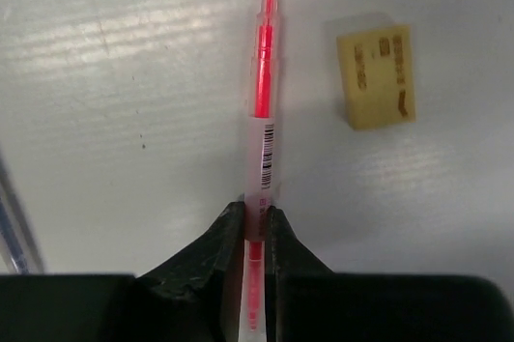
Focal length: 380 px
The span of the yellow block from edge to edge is 0.9 inches.
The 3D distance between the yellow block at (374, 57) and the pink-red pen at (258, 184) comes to 2.3 inches.
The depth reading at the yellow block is 4.9 inches.
